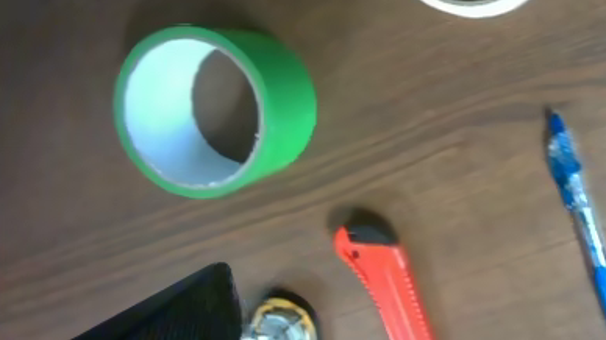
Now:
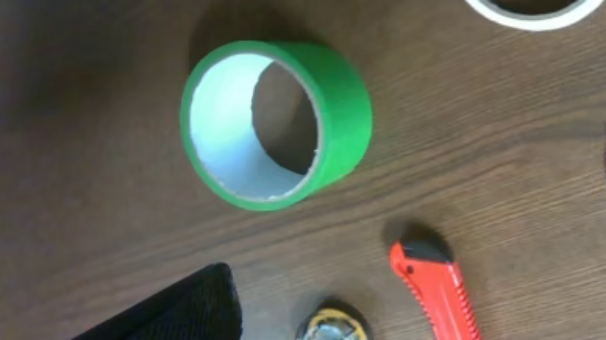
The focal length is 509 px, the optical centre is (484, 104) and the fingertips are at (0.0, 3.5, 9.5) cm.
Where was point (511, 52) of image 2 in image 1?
[451, 38]
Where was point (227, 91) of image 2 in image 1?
[164, 78]
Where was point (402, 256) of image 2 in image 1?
[347, 241]
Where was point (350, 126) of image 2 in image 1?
[292, 113]
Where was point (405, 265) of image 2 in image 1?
[350, 250]
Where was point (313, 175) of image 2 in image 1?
[253, 162]
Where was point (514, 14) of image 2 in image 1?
[454, 1]
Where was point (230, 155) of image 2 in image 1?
[168, 143]
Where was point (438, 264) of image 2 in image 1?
[383, 247]
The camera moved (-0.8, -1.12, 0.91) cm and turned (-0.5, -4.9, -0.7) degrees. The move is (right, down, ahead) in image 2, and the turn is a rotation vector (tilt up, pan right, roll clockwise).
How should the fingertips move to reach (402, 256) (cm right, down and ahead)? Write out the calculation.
Same point in image 1: (347, 241)
Lens distortion: small
Corrected for the turn = (347, 241) rotated by (0.5, 4.9, 0.7) degrees = (391, 232)
Disparity in y = 232 − 256 = -24 px
Pixels from centre = 232 − 104 = 128 px
Depth = (focal length × move down − pixels from centre × move ahead) ÷ disparity = (509 × (-1.12) − 128 × 0.91) ÷ (-24) = (-570.08 − 116.48) ÷ (-24) = -686.56 ÷ (-24) = 28.6 cm
Right of the camera = (x − centre x) × depth ÷ focal length = (402 − 484) × 28.6 ÷ 509 = -4.6 cm
Down from the camera = (y − centre y) × depth ÷ focal length = (256 − 104) × 28.6 ÷ 509 = 8.5 cm
Offset = (right, down, depth) − fingertips = (-4.6, 8.5, 28.6) − (0.0, 3.5, 9.5) = (-4.6, 5.0, 19.1) cm
Between the fingers? no
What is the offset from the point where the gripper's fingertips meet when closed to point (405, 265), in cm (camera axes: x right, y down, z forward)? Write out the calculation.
Same point in image 1: (350, 250)
Lens distortion: small
Corrected for the turn = (350, 250) rotated by (0.5, 4.9, 0.7) degrees = (394, 241)
Disparity in y = 241 − 265 = -24 px
Pixels from centre = 241 − 104 = 137 px
Depth = (focal length × move down − pixels from centre × move ahead) ÷ disparity = (509 × (-1.12) − 137 × 0.91) ÷ (-24) = (-570.08 − 124.67) ÷ (-24) = -694.75 ÷ (-24) = 28.9 cm
Right of the camera = (x − centre x) × depth ÷ focal length = (405 − 484) × 28.9 ÷ 509 = -4.5 cm
Down from the camera = (y − centre y) × depth ÷ focal length = (265 − 104) × 28.9 ÷ 509 = 9.1 cm
Offset = (right, down, depth) − fingertips = (-4.5, 9.1, 28.9) − (0.0, 3.5, 9.5) = (-4.5, 5.6, 19.4) cm
Between the fingers? no
